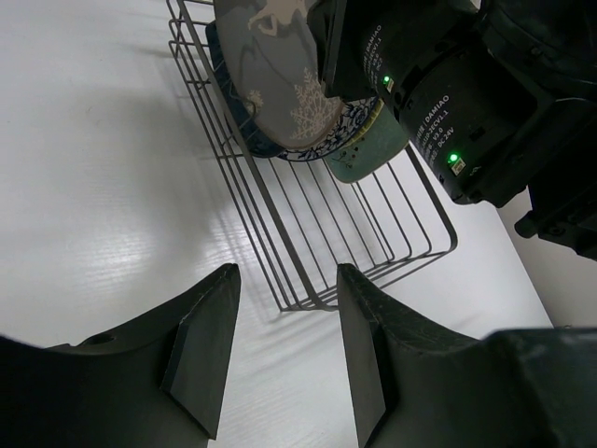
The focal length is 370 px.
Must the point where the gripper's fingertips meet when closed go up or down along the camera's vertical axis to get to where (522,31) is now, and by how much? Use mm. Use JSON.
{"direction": "up", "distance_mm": 81}

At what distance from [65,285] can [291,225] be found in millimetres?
252

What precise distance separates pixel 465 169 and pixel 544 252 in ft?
2.484

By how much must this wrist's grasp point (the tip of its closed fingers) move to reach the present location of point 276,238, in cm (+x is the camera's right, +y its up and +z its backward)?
(-2.4, 0.5, -29.8)

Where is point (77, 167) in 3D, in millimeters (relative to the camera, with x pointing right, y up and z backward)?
(-219, 61, -355)

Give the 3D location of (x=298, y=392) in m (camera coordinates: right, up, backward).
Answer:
(-0.003, -0.174, -0.388)

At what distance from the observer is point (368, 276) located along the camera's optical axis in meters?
0.506

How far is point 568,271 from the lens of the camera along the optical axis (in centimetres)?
73.0

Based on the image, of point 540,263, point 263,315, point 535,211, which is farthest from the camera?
point 540,263

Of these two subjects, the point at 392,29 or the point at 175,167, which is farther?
the point at 175,167

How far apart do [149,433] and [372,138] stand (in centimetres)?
42.6

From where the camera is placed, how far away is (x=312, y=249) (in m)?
0.471

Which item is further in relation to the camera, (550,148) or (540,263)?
(540,263)

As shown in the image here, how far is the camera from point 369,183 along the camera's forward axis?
1.926 ft

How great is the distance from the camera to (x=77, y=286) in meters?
0.317

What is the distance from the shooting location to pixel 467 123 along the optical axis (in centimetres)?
14.5

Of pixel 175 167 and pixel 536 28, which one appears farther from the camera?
pixel 175 167

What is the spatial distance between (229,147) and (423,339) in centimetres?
42.2

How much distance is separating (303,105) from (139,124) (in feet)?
0.670

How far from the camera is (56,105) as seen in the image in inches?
14.45

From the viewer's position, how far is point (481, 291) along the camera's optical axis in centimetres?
64.3

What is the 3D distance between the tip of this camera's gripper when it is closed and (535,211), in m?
0.118

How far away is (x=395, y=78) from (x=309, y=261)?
12.34 inches

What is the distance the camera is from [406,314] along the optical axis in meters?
0.090

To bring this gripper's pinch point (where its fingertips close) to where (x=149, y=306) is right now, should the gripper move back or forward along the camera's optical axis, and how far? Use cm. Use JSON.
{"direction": "forward", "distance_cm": 19.2}

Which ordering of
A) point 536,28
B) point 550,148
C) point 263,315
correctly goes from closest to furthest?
point 536,28 < point 550,148 < point 263,315

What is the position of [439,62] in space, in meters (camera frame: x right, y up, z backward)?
(0.059, 0.071, -0.155)
